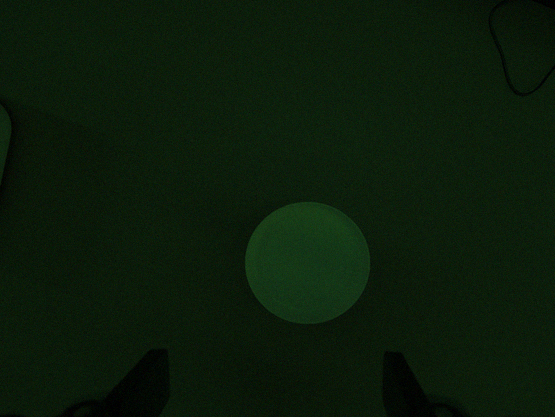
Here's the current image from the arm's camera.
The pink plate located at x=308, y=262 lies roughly 39.3cm from the fingertips.
